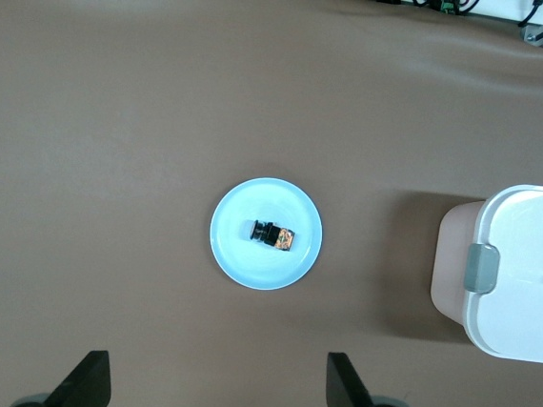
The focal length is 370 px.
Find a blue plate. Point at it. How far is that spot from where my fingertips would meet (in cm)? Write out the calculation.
Where the fingertips would meet: at (218, 372), depth ≈ 16.4 cm
Blue plate: at (258, 266), depth ≈ 63.0 cm
Ahead = object depth - fingertip depth = 63.0 - 16.4 = 46.6 cm
Right of the fingertips ≈ 4.0 cm
Down from the fingertips ≈ -0.5 cm
Straight-line distance = √(ahead² + right² + down²) = √(46.6² + 4.0² + (-0.5)²) = 46.8 cm
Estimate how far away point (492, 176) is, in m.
0.641
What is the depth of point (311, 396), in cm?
64.7
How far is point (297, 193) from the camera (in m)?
0.616
